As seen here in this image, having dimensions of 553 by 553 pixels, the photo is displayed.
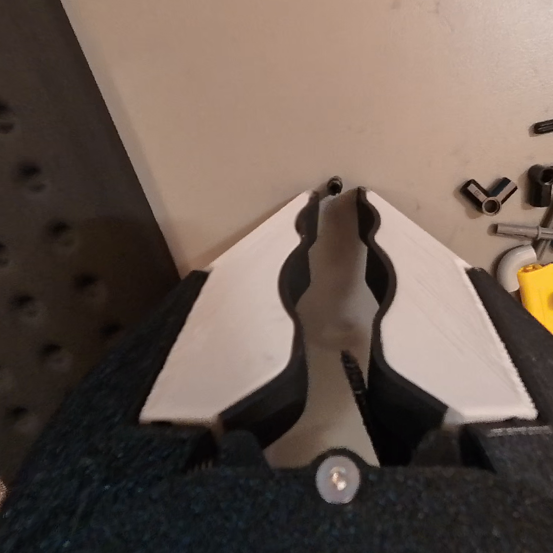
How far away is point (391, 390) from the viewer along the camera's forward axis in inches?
2.76

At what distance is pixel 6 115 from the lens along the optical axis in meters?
0.14

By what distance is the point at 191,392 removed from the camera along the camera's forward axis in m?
0.07

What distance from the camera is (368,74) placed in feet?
0.43

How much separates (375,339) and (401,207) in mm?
87

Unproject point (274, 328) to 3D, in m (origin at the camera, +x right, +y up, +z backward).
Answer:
(0.001, -0.010, -0.082)

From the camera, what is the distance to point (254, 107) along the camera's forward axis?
0.14 m

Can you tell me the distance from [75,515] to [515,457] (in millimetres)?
62

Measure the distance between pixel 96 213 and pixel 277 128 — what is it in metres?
0.07

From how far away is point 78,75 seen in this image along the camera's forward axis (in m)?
0.14

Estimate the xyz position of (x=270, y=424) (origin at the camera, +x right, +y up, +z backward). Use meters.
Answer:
(0.000, -0.027, -0.077)

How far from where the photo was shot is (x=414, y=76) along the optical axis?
12.8 centimetres

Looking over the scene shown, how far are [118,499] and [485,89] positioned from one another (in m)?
0.15

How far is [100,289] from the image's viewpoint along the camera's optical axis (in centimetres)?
16.3

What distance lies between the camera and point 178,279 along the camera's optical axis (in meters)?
0.17

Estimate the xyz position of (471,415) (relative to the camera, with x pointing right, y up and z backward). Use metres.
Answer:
(0.032, -0.023, -0.061)
